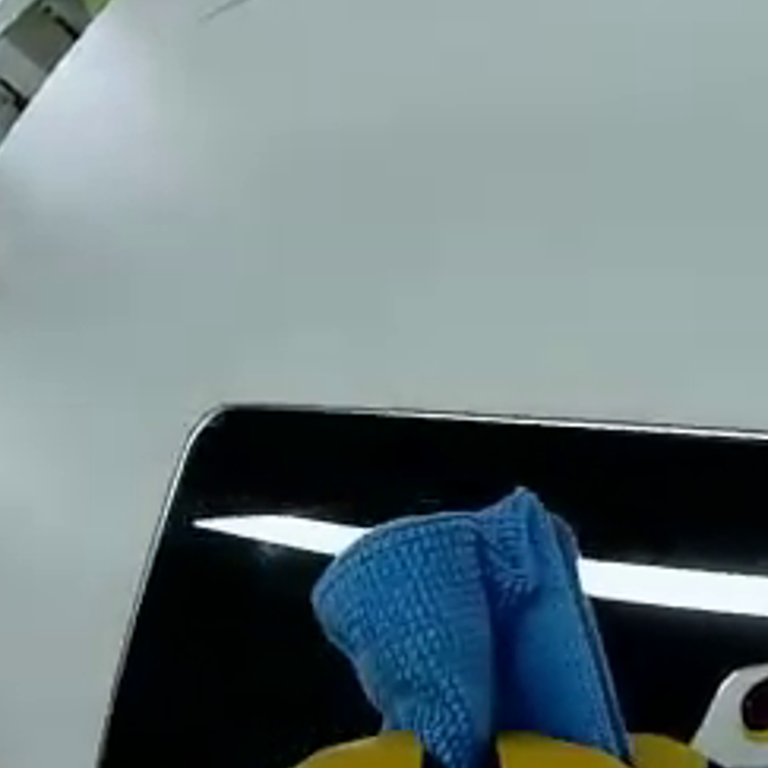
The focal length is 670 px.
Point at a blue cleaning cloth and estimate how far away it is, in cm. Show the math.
Position in the image: (472, 621)
Edges: (358, 680), (593, 615)
Apparent span = √((593 − 358)² + (680 − 615)²) = 244 px
Actual span ≈ 4.0 cm
Depth = focal length × actual span / apparent span = 670 × 4.0 / 244 = 11.0 cm
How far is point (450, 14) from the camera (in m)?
0.263
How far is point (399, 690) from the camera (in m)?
0.097
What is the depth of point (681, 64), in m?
0.186
